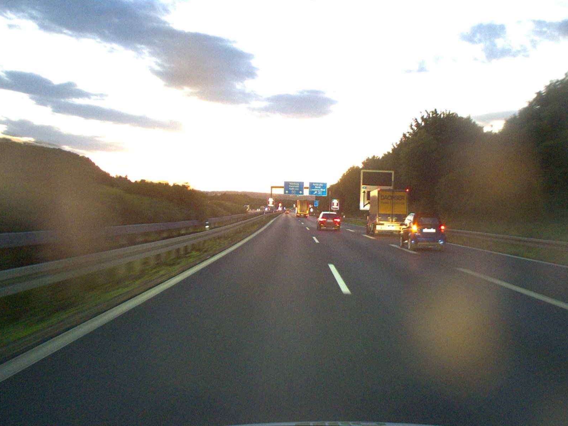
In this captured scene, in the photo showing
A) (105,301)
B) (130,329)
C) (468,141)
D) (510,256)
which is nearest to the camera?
(130,329)

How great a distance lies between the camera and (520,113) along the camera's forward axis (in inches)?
2079

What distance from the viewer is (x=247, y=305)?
9587 millimetres

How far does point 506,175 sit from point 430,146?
79.4 ft

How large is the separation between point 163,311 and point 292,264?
8418mm

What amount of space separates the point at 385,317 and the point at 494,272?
7771 mm

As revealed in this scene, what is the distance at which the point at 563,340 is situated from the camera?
684cm

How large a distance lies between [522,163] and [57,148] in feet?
96.3

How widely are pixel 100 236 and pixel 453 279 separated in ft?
25.9

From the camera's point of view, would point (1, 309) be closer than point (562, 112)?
Yes

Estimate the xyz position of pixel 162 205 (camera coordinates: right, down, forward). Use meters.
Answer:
(-3.81, -0.24, 18.17)

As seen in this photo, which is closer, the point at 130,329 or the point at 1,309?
the point at 130,329

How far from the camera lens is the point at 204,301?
10.1 metres

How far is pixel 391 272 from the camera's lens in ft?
49.5

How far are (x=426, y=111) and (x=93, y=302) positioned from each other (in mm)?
72612

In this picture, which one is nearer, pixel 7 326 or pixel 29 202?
pixel 7 326

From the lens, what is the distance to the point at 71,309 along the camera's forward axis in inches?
360

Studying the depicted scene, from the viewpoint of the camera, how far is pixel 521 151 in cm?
3457

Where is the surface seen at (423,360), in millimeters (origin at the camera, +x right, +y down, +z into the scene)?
(1476, 1488, 6004)

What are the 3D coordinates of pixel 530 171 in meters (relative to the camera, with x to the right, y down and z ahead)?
(15.37, -2.46, 35.14)

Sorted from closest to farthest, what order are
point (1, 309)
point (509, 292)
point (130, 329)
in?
point (130, 329), point (1, 309), point (509, 292)

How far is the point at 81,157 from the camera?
11.5 meters

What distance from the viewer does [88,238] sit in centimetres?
1027
